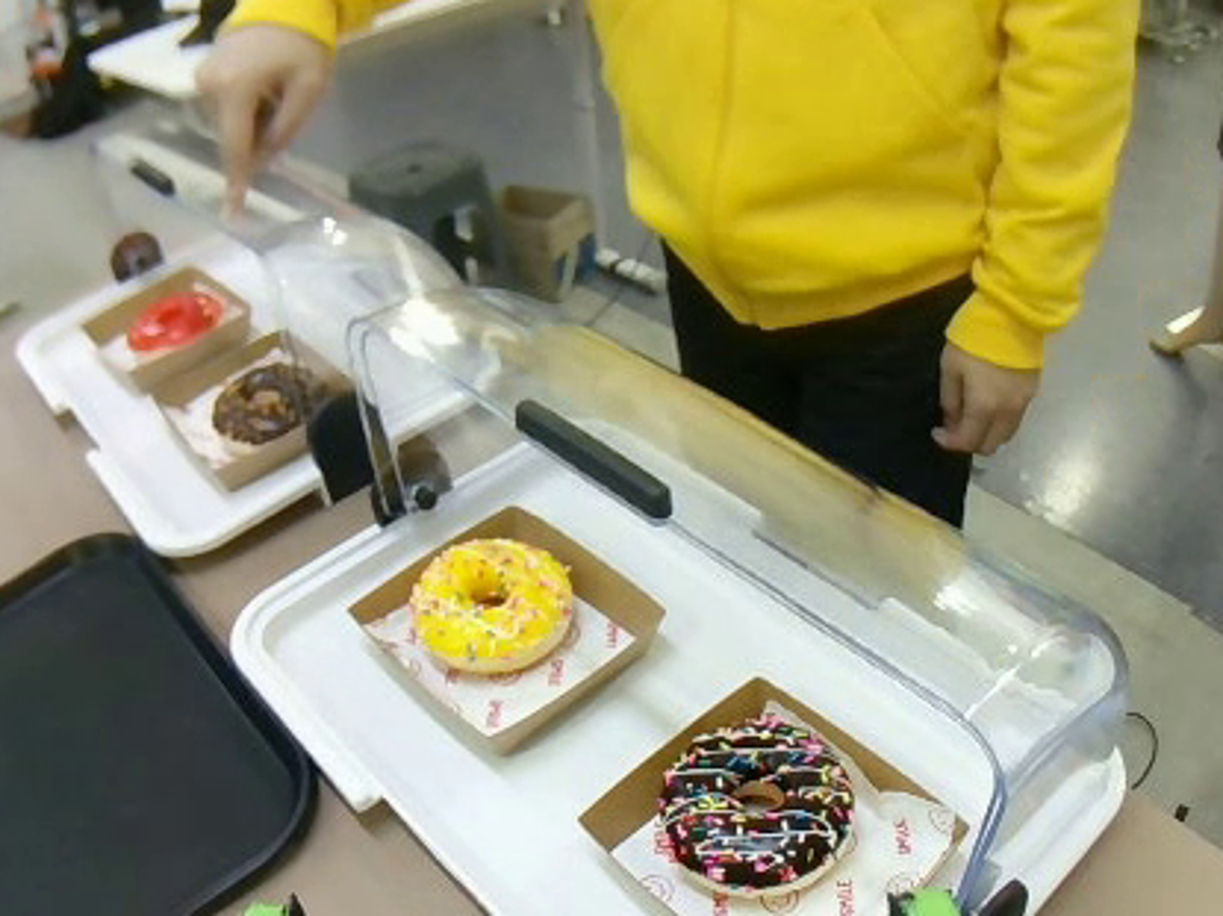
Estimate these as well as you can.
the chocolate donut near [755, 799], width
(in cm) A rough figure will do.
9 centimeters wide.
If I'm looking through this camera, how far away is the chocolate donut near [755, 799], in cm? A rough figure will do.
49 centimeters, roughly.
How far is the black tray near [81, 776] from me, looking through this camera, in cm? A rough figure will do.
Close to 57 centimeters.
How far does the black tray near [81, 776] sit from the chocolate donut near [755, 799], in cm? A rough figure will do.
I get 40 centimeters.
